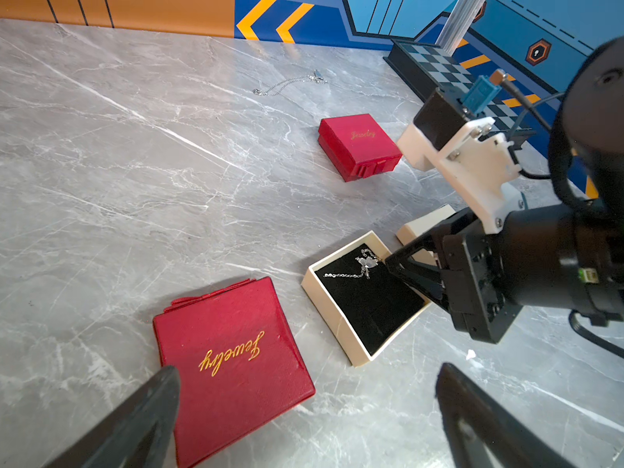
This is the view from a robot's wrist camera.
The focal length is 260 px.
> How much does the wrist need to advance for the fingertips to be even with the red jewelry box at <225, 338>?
6.7 cm more.
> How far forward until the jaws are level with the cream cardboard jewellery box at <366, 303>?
I'd say 11.9 cm.
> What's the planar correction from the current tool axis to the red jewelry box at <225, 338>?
In the end effector's frame, pointing the fingers straight at the red jewelry box at <225, 338> calls for a shift of 5.8 cm left and 5.6 cm down.
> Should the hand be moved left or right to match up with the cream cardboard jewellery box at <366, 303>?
I'm going with right.
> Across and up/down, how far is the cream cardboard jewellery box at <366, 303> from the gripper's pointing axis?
It's 5.0 cm right and 7.3 cm down in the gripper's frame.
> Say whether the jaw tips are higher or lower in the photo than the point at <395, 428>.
The jaw tips are higher in the photo.
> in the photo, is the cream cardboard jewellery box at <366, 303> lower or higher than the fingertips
The cream cardboard jewellery box at <366, 303> is higher in the photo.
